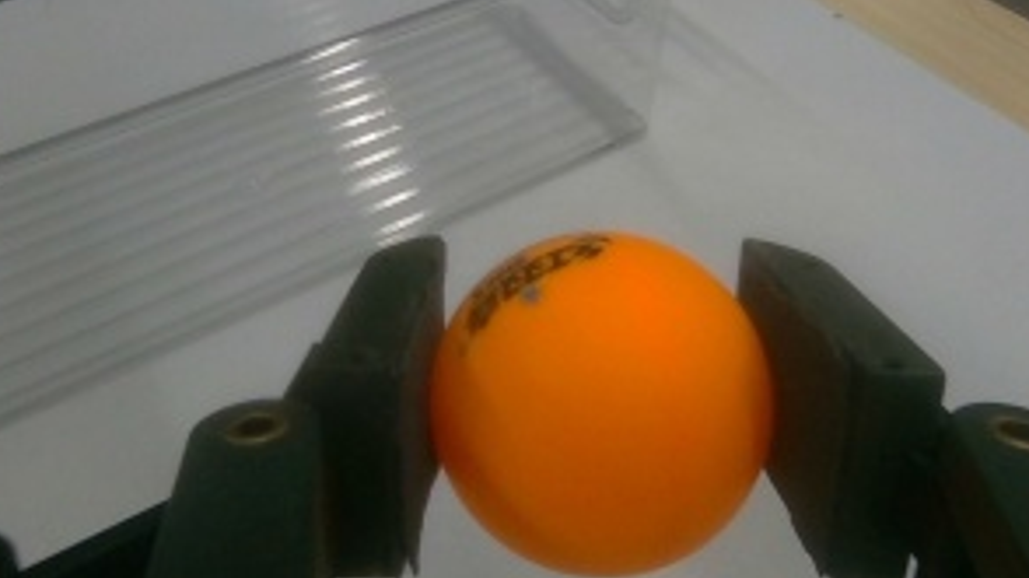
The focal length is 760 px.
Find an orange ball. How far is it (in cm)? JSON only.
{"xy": [600, 394], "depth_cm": 7.0}
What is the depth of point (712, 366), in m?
0.074
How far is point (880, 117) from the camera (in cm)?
26.9
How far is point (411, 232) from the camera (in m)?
0.231
